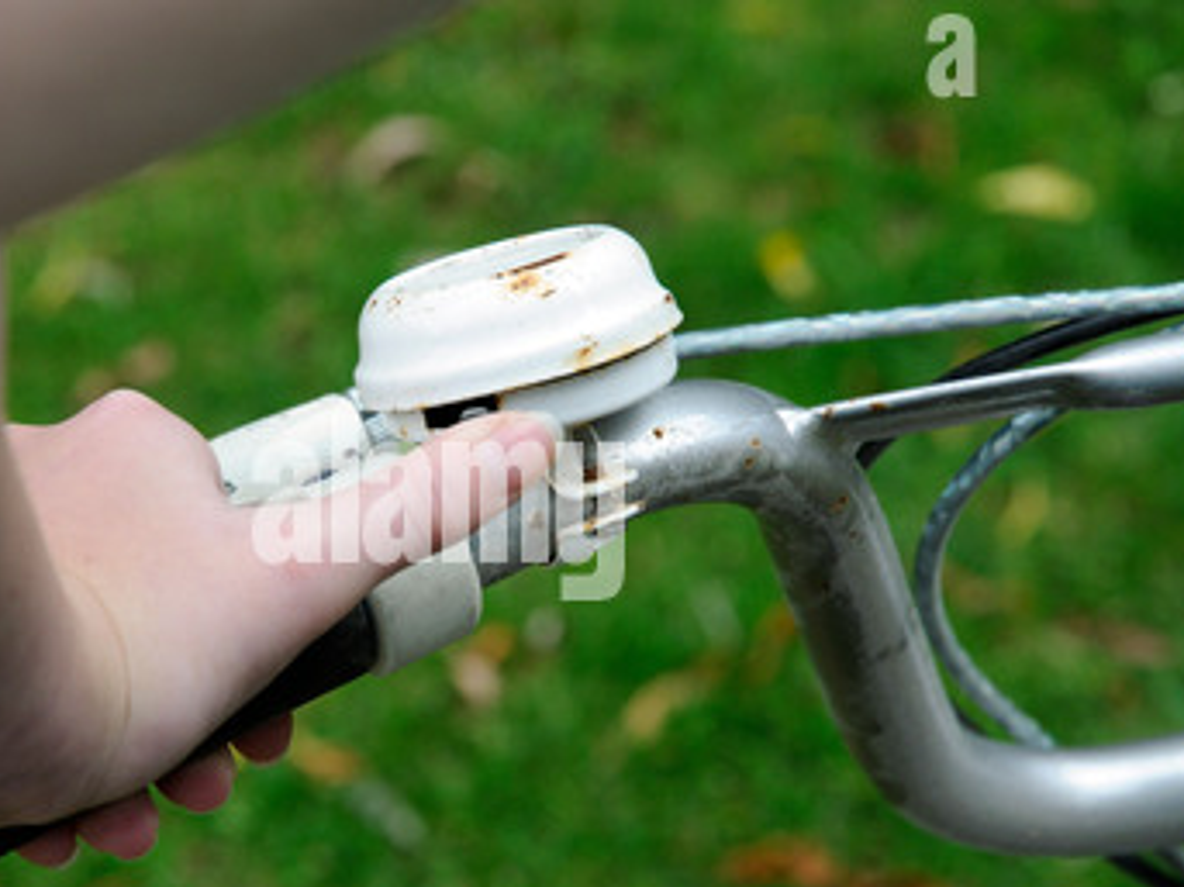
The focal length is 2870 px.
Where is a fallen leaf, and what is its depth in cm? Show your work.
Pixel: (1037, 195)
Edges: (978, 188), (1095, 198)
Size in the image = √((1095 − 978)² + (198 − 188)²) = 117 px
Physical size ≈ 5.8 cm
Distance = focal length × physical size ÷ size in the image = 2870 × 5.8 ÷ 117 = 142.3 cm
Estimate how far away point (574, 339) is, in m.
0.49
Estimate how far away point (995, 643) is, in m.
1.20
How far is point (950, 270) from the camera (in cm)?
136.0
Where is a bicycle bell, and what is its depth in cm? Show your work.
Pixel: (519, 333)
Edges: (360, 360), (674, 305)
Size in the image = √((674 − 360)² + (360 − 305)²) = 319 px
Physical size ≈ 5.5 cm
Distance = focal length × physical size ÷ size in the image = 2870 × 5.5 ÷ 319 = 49.5 cm
